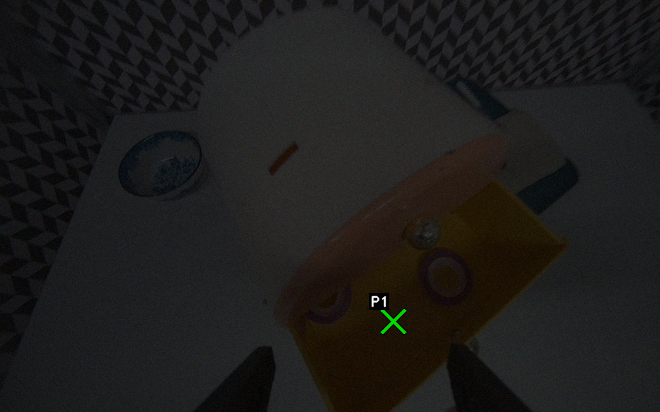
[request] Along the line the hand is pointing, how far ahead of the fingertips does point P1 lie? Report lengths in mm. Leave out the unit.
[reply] 108
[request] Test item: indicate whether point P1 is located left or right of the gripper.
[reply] right
